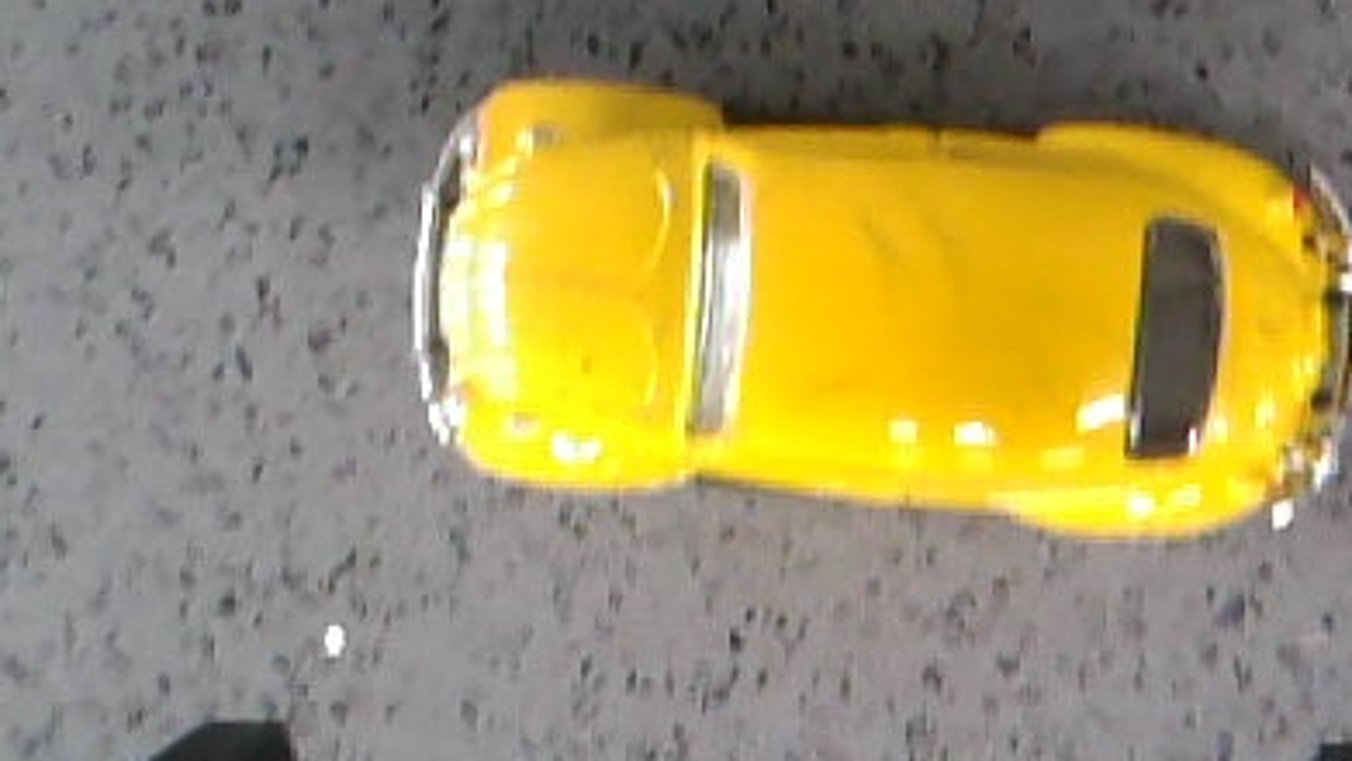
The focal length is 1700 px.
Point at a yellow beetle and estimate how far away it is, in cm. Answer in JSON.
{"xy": [886, 316], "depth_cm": 18.1}
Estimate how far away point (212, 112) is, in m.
0.222
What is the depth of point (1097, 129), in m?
0.195
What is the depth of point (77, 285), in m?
0.225
